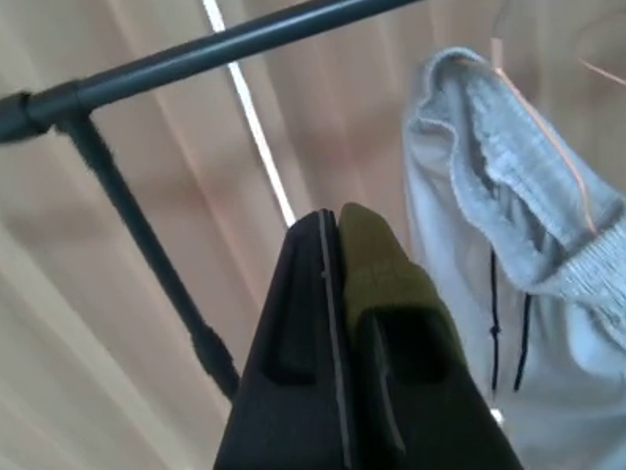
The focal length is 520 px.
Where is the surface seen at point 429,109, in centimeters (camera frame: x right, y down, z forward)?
(10.8, -11.6, 48.6)

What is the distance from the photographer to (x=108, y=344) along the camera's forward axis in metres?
0.98

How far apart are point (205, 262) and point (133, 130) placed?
26.7 cm

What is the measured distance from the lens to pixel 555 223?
1.217ft

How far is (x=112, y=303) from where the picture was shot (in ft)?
3.02

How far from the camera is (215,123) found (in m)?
0.75

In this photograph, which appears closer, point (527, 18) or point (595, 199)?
point (595, 199)

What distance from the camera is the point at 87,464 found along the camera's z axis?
1.20m

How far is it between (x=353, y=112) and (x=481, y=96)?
12.19 inches

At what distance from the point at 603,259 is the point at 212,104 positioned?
0.56 metres

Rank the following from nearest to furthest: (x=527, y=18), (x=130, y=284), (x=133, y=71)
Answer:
(x=133, y=71) < (x=527, y=18) < (x=130, y=284)

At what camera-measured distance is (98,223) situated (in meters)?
0.82

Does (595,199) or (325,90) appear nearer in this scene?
(595,199)

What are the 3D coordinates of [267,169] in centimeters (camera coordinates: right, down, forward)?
(-7.1, -10.0, 79.3)

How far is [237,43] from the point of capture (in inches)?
12.38

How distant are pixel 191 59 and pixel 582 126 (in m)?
0.63

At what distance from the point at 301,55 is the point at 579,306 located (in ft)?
1.60

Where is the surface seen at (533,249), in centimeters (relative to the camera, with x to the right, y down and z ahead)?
(15.9, 1.1, 37.7)

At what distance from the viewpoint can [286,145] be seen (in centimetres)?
76.8

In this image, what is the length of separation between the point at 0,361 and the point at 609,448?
100.0cm

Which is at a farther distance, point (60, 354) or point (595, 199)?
point (60, 354)

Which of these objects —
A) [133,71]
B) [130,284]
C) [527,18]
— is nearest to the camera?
[133,71]

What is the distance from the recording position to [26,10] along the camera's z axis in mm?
645
